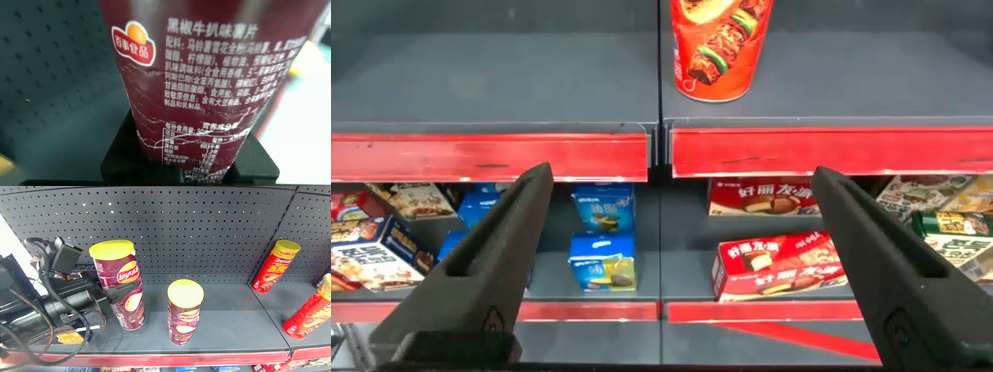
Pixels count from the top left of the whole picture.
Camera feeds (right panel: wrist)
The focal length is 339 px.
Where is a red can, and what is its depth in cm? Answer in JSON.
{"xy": [722, 47], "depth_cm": 26.9}
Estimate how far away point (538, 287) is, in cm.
58.2
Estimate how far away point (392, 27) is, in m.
0.367
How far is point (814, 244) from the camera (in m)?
0.532
